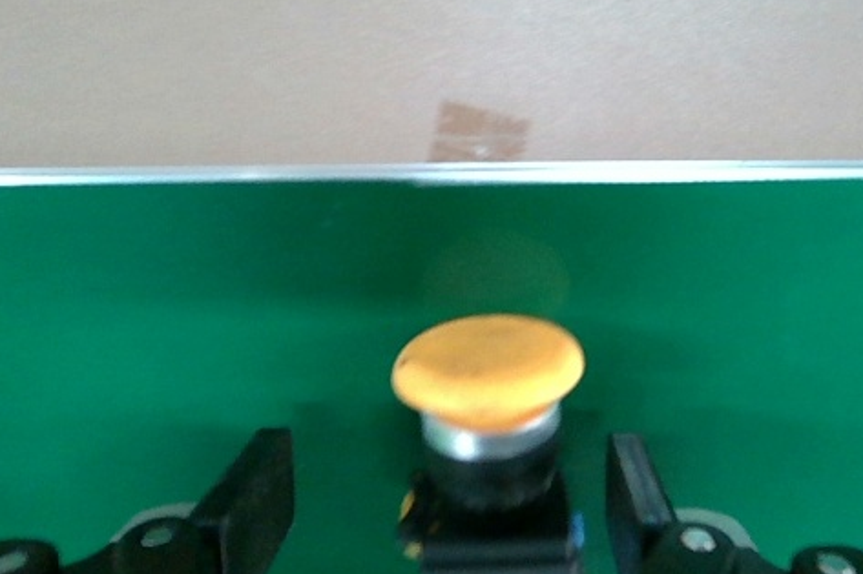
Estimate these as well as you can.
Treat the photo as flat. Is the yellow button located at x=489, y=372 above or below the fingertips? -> In the photo, the yellow button located at x=489, y=372 is above the fingertips.
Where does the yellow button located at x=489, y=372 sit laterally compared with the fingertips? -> Measured left/right from the fingertips, the yellow button located at x=489, y=372 sits 0.8 cm to the right.
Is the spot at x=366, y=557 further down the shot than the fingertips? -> Yes.
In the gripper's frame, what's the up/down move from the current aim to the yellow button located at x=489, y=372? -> Measured in the wrist cam image, the yellow button located at x=489, y=372's vertical distance from the end effector's aim line is 3.0 cm up.
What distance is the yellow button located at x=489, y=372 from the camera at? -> The yellow button located at x=489, y=372 has a depth from the camera of 13.9 cm.
